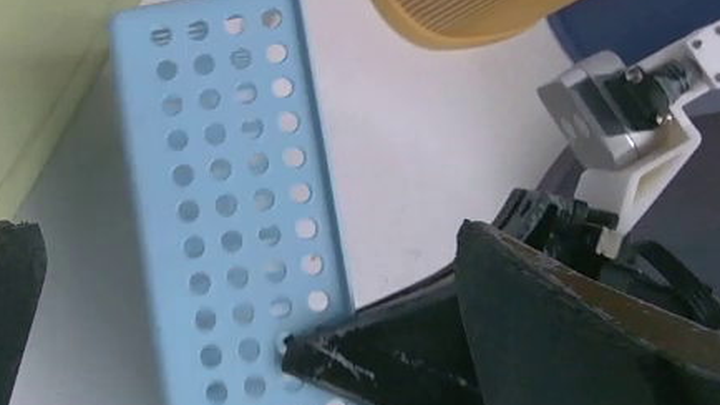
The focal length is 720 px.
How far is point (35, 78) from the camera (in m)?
0.397
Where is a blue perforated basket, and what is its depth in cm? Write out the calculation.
Pixel: (224, 146)
Edges: (148, 277), (339, 247)
Apparent size = sqrt((339 - 148)^2 + (277 - 247)^2) = 193 px
True size: about 7.9 cm
Depth = focal length * true size / apparent size = 720 * 7.9 / 193 = 29.5 cm
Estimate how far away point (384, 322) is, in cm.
27.7
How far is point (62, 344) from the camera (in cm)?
45.5
